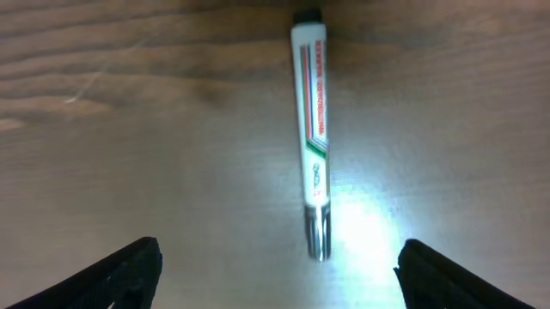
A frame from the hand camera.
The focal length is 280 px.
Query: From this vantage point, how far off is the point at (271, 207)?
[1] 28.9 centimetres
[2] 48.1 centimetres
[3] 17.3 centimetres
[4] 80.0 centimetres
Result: [3] 17.3 centimetres
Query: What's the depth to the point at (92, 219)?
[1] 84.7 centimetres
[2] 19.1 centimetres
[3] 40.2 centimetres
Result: [2] 19.1 centimetres
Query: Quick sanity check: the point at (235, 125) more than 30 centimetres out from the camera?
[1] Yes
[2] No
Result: [2] No
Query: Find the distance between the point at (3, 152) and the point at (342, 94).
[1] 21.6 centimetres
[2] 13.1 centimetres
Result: [1] 21.6 centimetres
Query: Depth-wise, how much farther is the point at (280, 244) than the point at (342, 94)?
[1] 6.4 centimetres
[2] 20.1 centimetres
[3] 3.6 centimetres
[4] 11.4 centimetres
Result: [3] 3.6 centimetres
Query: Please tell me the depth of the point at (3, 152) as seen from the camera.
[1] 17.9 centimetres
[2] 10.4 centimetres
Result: [1] 17.9 centimetres
